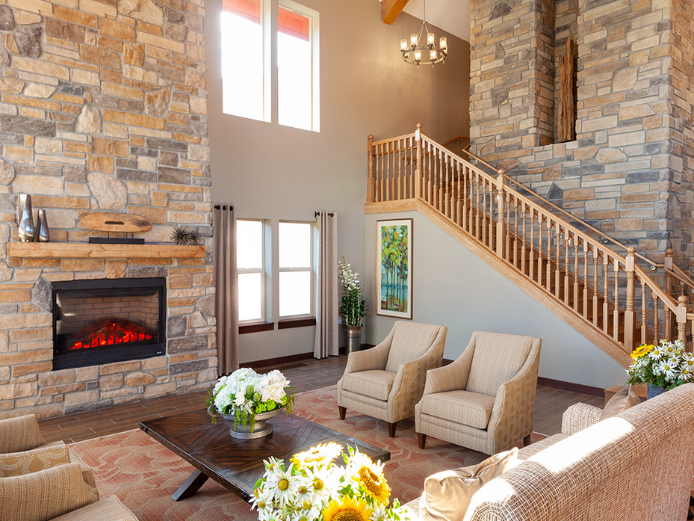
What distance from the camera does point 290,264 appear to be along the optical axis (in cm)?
782

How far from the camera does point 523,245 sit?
6.11 m

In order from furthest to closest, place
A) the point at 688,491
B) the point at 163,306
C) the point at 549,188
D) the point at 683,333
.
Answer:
the point at 549,188 → the point at 163,306 → the point at 683,333 → the point at 688,491

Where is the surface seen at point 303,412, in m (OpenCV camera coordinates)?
(-0.43, 1.55, 5.20)

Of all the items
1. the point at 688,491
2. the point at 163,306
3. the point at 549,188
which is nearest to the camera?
the point at 688,491

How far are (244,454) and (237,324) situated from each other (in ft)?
13.0

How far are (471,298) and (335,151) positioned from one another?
320cm

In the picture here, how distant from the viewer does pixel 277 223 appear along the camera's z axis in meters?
7.48

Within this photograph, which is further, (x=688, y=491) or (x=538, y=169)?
(x=538, y=169)

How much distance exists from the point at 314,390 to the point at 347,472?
475cm

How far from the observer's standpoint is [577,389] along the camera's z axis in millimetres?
5758

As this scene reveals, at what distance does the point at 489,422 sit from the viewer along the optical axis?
3.72 meters

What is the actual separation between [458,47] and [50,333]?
8784mm

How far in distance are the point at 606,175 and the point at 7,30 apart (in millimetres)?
7096

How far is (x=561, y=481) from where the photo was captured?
1619mm

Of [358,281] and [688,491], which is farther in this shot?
[358,281]

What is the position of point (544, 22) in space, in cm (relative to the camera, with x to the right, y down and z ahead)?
(323, -386, 802)

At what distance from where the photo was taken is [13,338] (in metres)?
5.04

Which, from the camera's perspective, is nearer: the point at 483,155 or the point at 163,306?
the point at 163,306

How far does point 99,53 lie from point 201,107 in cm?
113

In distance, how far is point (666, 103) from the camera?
20.5 feet

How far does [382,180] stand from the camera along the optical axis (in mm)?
8355

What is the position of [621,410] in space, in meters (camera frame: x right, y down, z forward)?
(1.60, 0.87, 2.81)
